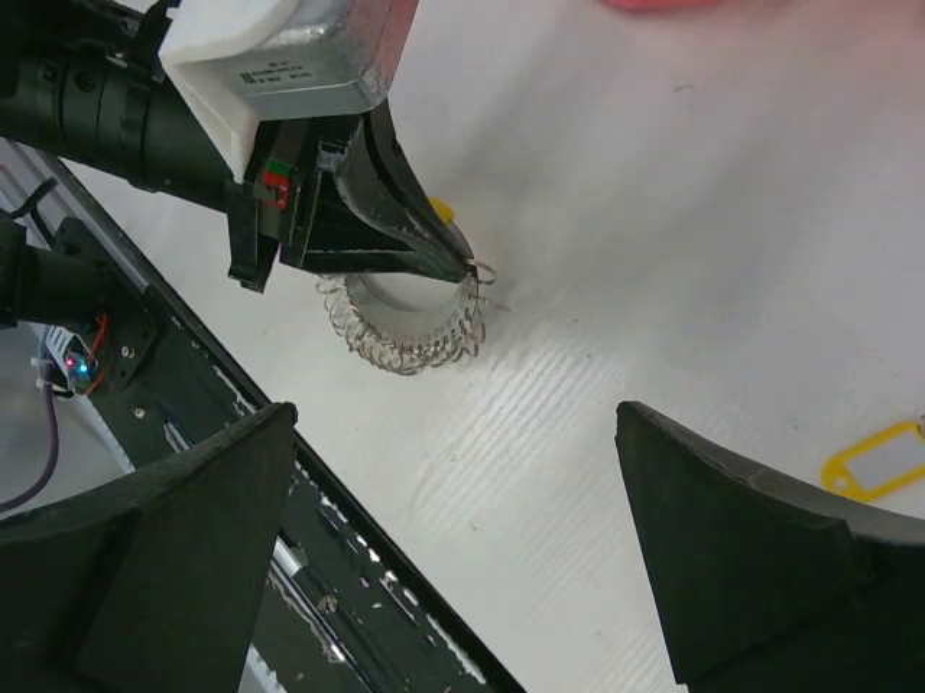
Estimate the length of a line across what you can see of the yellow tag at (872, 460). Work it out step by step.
Physical size: about 2.5 cm
Endpoints: (862, 439), (890, 494)
Apparent size = sqrt((890 - 862)^2 + (494 - 439)^2) = 62 px
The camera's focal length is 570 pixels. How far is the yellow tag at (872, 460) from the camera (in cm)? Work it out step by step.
Depth = focal length * physical size / apparent size = 570 * 2.5 / 62 = 23.0 cm
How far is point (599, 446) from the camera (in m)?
0.294
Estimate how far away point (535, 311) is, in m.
0.320
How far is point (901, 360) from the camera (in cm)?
24.1
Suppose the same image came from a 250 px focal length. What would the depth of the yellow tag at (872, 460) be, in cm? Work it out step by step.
Depth = focal length * physical size / apparent size = 250 * 2.5 / 62 = 10.1 cm
